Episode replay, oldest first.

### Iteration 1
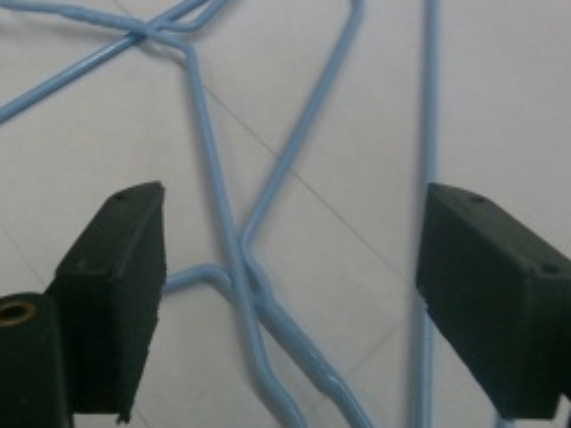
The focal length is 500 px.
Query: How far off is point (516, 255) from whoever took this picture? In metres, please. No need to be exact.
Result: roughly 0.08 m
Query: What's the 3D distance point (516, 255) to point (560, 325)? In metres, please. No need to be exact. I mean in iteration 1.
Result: roughly 0.01 m
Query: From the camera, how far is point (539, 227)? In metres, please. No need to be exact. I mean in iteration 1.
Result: roughly 0.19 m

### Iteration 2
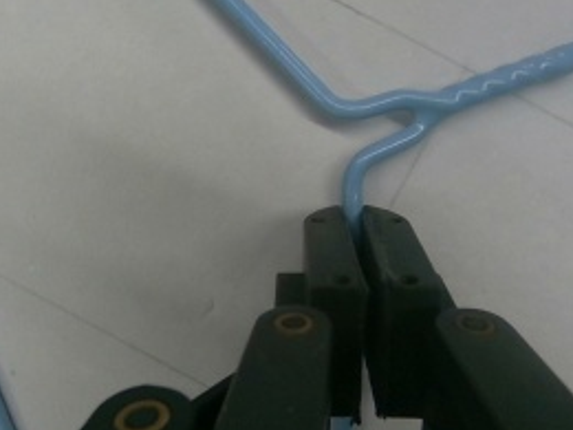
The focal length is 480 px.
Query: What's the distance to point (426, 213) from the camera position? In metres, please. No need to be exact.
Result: roughly 0.11 m
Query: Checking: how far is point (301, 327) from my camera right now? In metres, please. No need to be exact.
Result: roughly 0.07 m

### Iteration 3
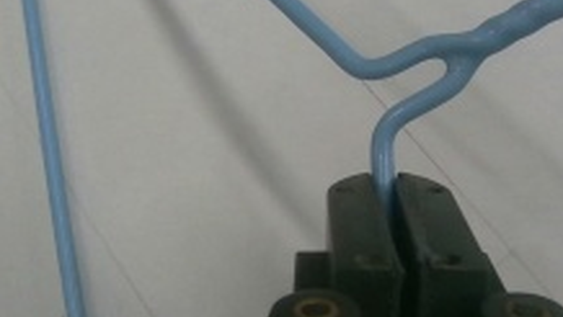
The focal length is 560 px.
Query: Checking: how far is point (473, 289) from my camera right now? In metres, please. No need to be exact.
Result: roughly 0.07 m
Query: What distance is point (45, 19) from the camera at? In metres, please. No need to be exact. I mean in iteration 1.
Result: roughly 0.20 m
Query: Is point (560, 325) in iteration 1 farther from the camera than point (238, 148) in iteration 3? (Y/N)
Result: N
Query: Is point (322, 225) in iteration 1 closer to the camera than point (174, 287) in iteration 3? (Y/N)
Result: N
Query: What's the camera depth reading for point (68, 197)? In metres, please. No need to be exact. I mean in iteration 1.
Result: roughly 0.17 m
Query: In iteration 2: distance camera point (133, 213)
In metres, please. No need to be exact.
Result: roughly 0.11 m
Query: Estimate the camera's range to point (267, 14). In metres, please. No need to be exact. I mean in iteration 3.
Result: roughly 0.19 m
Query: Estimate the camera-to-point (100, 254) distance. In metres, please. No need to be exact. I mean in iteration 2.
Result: roughly 0.11 m
